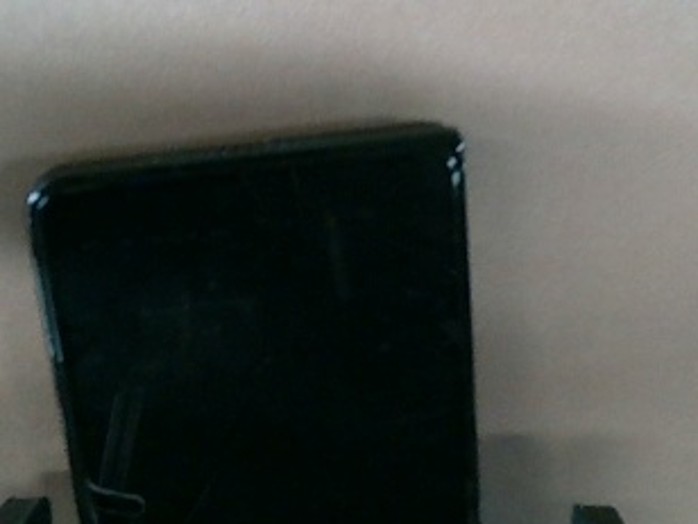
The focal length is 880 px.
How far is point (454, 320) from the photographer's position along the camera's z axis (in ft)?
0.500

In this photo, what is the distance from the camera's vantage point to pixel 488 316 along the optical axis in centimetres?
16.8

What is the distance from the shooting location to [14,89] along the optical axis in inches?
5.31

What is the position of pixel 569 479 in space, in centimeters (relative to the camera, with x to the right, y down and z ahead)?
(4.6, 4.5, 18.5)

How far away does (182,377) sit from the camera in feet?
0.488

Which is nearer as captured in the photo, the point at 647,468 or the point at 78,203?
the point at 78,203

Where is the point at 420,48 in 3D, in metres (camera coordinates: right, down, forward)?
(0.012, -0.036, 0.148)

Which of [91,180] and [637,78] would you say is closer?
[91,180]

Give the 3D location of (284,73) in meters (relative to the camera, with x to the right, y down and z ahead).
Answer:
(-0.011, -0.031, 0.144)

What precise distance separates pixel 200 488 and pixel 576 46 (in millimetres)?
102

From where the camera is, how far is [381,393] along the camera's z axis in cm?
15.4

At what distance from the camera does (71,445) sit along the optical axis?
0.151m

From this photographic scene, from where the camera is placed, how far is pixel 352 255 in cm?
14.6

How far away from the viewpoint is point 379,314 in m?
0.150

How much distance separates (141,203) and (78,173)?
11mm

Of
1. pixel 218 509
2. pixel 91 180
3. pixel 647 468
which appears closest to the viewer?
pixel 91 180

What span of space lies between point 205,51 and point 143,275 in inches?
1.47

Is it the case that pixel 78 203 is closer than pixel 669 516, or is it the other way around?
pixel 78 203

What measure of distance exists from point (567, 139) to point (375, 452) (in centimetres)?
6.6

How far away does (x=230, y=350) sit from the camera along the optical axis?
0.148 m

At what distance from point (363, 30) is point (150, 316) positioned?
2.31 inches

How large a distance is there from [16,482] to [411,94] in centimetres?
9.6

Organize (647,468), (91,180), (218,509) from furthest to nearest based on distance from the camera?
(647,468) → (218,509) → (91,180)
